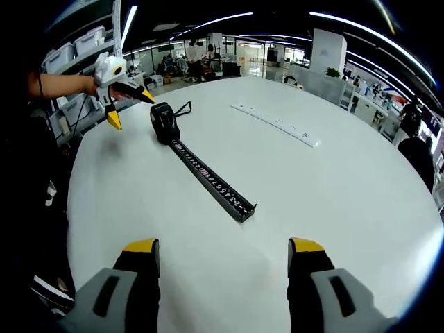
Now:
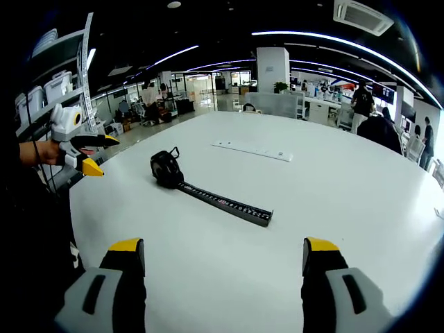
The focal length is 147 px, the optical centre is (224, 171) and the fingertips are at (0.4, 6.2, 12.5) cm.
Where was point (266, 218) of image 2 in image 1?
[244, 212]
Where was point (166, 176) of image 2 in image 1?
[159, 129]
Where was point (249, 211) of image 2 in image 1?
[227, 195]
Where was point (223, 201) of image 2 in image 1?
[204, 171]
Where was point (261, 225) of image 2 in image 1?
[235, 219]
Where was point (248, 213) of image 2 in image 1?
[225, 197]
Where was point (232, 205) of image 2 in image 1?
[212, 179]
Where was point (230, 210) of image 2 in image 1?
[207, 186]
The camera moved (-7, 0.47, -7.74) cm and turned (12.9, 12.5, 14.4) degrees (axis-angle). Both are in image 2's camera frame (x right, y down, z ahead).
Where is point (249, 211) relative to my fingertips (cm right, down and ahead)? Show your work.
Same point in image 1: (227, 195)
Lens distortion: small
Without the rotation = (227, 195) rotated by (-12.9, -12.5, -14.4) degrees = (205, 234)
Shift in x = 205 − 249 = -44 px
Pixels from centre = 205 − 224 = -19 px
Depth = (focal length × move right − pixels from centre × move ahead) ÷ shift = (147 × (-7) − (-19) × (-7.74)) ÷ (-44) = (-1029 − 147.06) ÷ (-44) = -1176.06 ÷ (-44) = 26.7 cm
Right of the camera ≈ 4.7 cm
Down from the camera ≈ 7.7 cm
From the fingertips = (right, down, depth) − fingertips = (4.7, 7.7, 26.7) − (0.4, 6.2, 12.5) = (4.3, 1.5, 14.2) cm
Is that point where the fingertips would close? no
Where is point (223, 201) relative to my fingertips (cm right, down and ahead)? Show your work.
Same point in image 1: (204, 171)
Lens distortion: small
Without the rotation = (204, 171) rotated by (-12.9, -12.5, -14.4) degrees = (174, 215)
Shift in x = 174 − 223 = -49 px
Pixels from centre = 174 − 224 = -50 px
Depth = (focal length × move right − pixels from centre × move ahead) ÷ shift = (147 × (-7) − (-50) × (-7.74)) ÷ (-49) = (-1029 − 387) ÷ (-49) = -1416 ÷ (-49) = 28.9 cm
Right of the camera ≈ -0.3 cm
Down from the camera ≈ 6.1 cm
From the fingertips = (right, down, depth) − fingertips = (-0.3, 6.1, 28.9) − (0.4, 6.2, 12.5) = (-0.7, -0.1, 16.4) cm
Is that point where the fingertips would close? no
